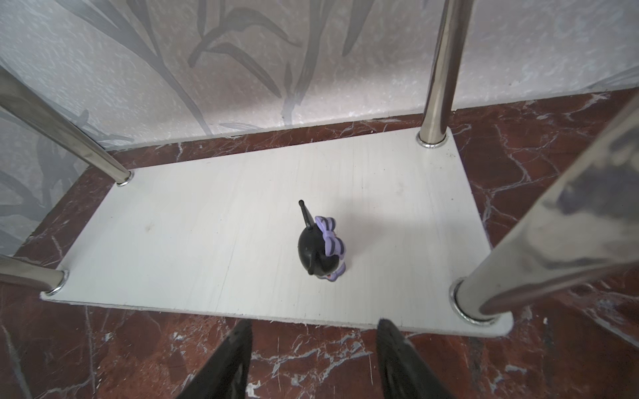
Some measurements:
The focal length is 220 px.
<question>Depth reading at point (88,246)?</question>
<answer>308 mm</answer>
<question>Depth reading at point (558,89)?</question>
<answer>335 mm</answer>
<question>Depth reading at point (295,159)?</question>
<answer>288 mm</answer>
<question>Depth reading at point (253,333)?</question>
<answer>254 mm</answer>
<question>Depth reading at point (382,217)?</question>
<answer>214 mm</answer>
